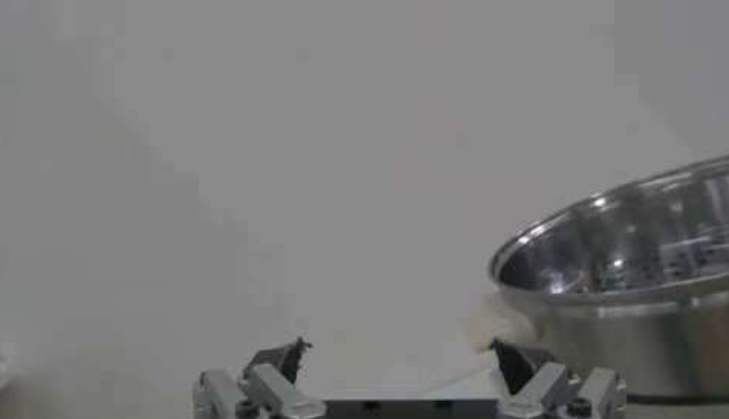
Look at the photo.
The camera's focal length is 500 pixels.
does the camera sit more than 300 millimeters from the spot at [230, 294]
yes

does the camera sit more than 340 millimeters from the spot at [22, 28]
yes

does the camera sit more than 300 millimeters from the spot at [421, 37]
yes

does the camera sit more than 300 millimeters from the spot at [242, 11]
yes

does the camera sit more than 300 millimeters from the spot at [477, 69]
yes

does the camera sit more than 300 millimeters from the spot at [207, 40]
yes

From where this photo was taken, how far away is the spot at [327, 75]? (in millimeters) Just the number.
657

